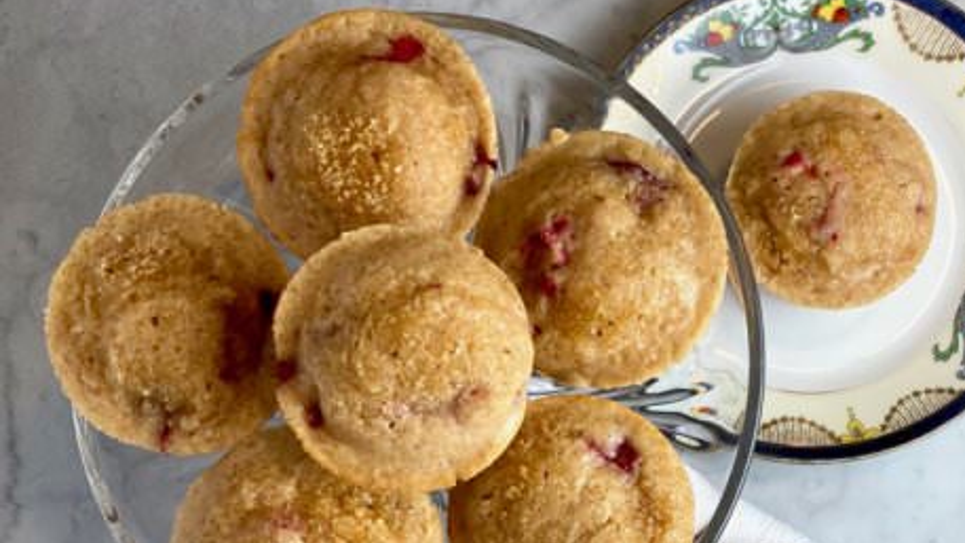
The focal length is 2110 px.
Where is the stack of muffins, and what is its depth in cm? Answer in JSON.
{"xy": [395, 360], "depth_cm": 56.7}
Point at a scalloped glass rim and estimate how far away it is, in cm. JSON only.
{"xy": [744, 436], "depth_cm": 63.9}
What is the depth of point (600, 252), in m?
0.608
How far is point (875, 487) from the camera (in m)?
0.768
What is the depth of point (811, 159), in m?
0.714
